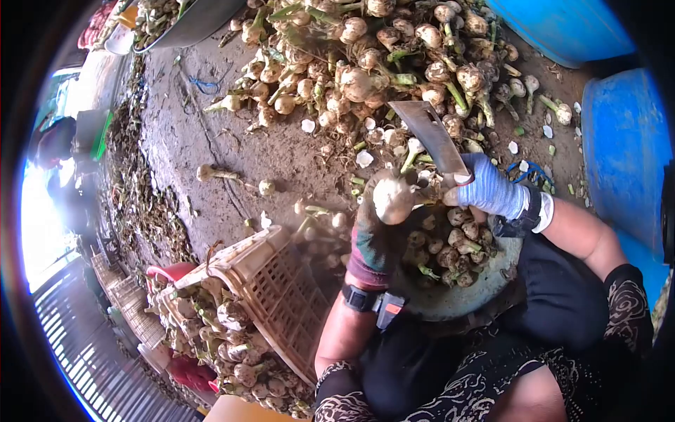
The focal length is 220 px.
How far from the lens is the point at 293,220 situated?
1.869 ft

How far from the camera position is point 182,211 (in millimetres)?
613

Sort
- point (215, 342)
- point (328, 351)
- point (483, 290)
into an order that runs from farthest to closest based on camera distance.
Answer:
point (483, 290), point (215, 342), point (328, 351)

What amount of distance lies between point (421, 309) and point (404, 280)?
88 mm

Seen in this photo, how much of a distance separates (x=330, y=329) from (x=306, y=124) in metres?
0.443

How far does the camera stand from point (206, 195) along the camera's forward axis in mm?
573

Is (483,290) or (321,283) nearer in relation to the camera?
(483,290)

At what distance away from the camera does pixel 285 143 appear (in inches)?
20.16

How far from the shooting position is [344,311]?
0.976ft

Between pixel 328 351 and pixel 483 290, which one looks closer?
pixel 328 351

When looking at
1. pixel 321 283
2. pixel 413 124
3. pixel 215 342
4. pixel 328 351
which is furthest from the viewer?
pixel 321 283

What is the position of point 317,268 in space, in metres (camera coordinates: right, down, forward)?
(-0.096, 0.152, 0.580)

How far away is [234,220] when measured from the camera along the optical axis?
0.591 metres

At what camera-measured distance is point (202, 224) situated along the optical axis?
60.8cm

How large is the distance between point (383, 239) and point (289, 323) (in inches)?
12.67

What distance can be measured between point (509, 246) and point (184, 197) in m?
0.993

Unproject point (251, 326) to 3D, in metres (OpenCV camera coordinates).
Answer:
(-0.205, 0.229, 0.361)

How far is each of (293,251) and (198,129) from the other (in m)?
0.506

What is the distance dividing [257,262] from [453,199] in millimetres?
379

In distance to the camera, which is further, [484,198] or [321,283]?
[321,283]

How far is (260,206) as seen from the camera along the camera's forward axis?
0.571 meters

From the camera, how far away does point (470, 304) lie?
17.87 inches

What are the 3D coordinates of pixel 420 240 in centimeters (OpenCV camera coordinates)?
(15.6, 5.9, 47.4)
